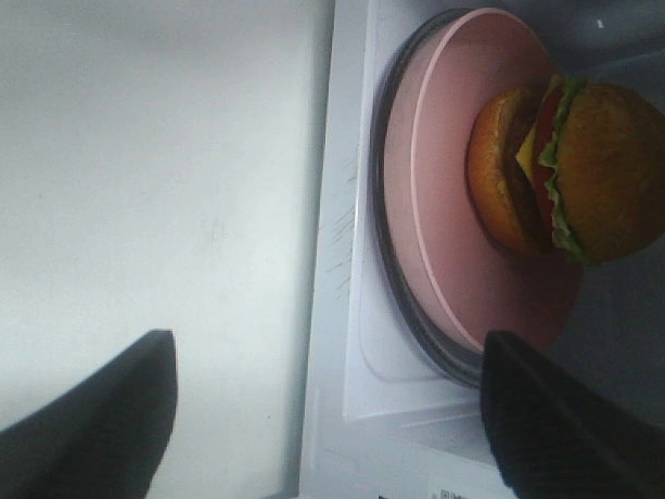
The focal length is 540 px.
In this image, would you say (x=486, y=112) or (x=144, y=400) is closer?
(x=144, y=400)

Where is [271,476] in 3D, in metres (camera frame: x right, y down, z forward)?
(-0.033, 0.122, 0.300)

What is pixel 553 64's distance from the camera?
371 mm

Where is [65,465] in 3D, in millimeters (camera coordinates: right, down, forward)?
(-34, 27, 71)

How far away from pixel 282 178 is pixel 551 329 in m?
0.199

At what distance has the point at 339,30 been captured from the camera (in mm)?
305

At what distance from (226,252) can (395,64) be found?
13.5 cm

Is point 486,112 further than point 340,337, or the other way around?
point 486,112

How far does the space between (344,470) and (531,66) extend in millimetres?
284

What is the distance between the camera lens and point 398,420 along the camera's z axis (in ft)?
0.939

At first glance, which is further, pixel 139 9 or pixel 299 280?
pixel 299 280

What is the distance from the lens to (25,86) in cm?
21.9

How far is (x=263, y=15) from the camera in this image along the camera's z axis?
30.3cm

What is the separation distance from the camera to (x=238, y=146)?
0.289 metres

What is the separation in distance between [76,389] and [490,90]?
331 millimetres

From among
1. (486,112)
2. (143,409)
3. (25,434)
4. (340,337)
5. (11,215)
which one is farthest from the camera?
(486,112)

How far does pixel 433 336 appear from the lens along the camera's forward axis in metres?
0.310

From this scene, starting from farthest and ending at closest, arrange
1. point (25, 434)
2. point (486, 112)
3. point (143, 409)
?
point (486, 112), point (143, 409), point (25, 434)

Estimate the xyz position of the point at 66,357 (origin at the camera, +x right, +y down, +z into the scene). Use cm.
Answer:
(-11.0, 4.5, 22.8)

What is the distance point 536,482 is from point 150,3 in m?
0.255

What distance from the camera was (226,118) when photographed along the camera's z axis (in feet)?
0.931

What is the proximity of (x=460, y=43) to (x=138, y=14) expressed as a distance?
0.606 ft

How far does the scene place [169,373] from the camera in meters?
0.114
